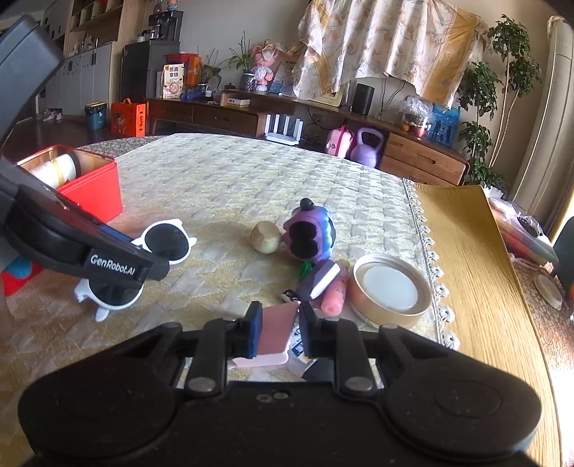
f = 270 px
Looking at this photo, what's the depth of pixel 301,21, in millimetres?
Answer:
Roughly 1291 mm
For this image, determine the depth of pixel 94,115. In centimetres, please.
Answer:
Roughly 202.1 cm
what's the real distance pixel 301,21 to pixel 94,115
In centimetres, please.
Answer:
Roughly 219.5 cm
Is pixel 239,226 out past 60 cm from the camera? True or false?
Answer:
False
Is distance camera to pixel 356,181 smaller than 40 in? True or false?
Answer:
True
